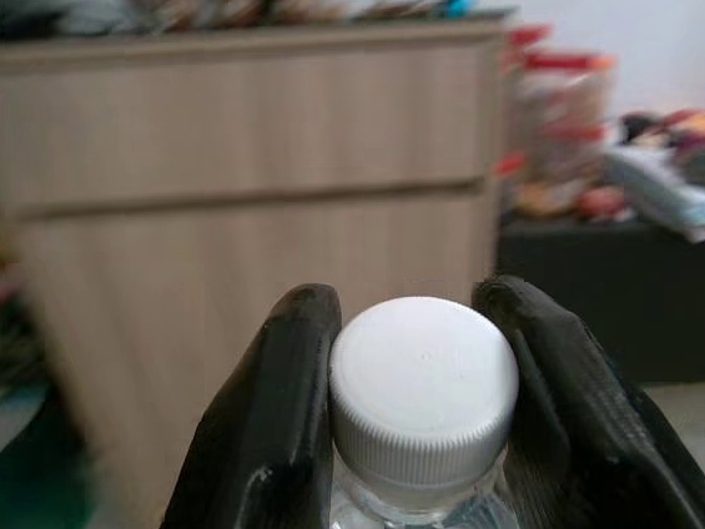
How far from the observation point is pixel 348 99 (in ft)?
1.884

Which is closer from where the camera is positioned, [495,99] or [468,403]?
[468,403]

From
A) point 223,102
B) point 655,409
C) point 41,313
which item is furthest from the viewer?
point 41,313

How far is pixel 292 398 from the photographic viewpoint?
0.064 metres

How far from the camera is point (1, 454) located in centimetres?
87.4

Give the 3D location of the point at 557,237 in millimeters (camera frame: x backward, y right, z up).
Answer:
(-829, 337, 45)

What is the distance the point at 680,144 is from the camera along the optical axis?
3.043 feet

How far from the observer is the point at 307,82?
1.856ft

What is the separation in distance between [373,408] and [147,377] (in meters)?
0.815

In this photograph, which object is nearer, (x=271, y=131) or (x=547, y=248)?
(x=271, y=131)

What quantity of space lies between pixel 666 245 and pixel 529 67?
37.6 cm

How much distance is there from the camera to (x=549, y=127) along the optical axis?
874mm

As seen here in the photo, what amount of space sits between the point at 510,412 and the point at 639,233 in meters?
0.883

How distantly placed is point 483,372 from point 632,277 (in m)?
0.915

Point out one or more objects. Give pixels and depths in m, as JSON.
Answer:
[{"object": "white cap", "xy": [422, 387], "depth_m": 0.073}]

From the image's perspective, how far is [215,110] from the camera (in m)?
0.580

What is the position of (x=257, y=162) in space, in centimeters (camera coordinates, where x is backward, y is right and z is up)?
(-61.1, -11.3, 12.2)

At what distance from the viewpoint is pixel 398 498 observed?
0.076 meters
